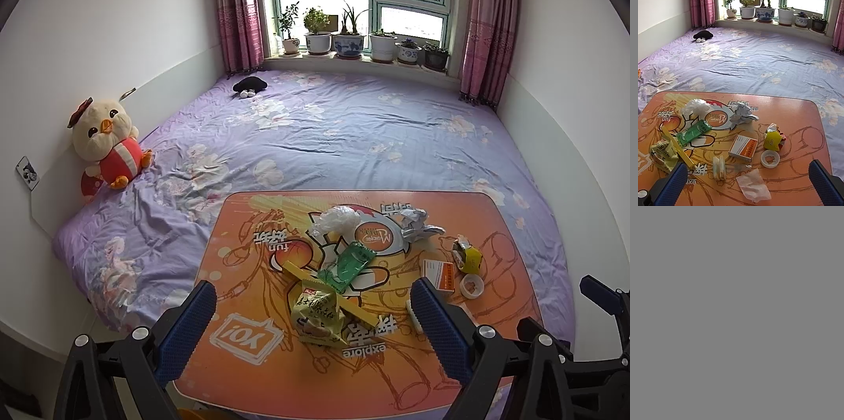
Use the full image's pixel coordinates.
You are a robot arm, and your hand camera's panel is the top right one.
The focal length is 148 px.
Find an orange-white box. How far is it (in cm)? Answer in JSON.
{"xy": [743, 148], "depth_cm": 30.9}
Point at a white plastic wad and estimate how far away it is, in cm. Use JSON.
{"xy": [696, 106], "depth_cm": 37.4}
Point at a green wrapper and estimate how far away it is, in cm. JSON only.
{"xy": [693, 131], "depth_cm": 35.0}
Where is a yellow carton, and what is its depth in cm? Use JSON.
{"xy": [772, 140], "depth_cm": 30.8}
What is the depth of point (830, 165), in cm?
29.2
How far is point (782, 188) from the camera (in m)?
0.27
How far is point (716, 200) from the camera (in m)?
0.25
